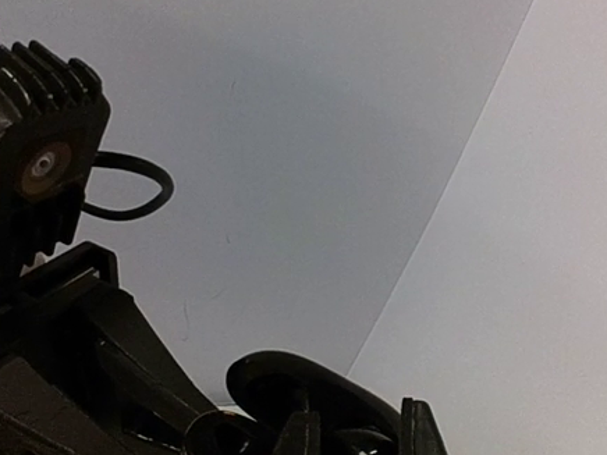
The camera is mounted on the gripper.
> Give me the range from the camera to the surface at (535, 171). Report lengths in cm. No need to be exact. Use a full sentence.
The camera sees the surface at (535, 171) at a depth of 63 cm.
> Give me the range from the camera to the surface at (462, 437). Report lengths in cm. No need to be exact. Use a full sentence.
The camera sees the surface at (462, 437) at a depth of 65 cm.
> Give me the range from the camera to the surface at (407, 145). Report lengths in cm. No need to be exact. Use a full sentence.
The camera sees the surface at (407, 145) at a depth of 66 cm.
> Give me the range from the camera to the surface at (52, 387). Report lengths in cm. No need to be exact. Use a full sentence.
The camera sees the surface at (52, 387) at a depth of 11 cm.
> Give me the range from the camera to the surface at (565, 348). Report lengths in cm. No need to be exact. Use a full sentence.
The camera sees the surface at (565, 348) at a depth of 55 cm.
